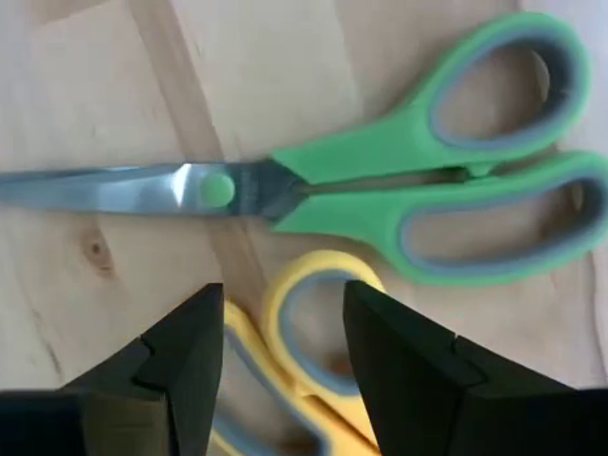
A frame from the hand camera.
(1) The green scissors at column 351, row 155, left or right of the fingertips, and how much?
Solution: 1.8 cm right
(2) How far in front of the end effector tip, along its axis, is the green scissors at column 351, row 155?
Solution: 2.6 cm
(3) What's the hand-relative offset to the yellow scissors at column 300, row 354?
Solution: 0.5 cm right; 2.8 cm down; 1.7 cm forward
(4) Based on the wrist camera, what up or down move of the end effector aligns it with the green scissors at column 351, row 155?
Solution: 3.3 cm up
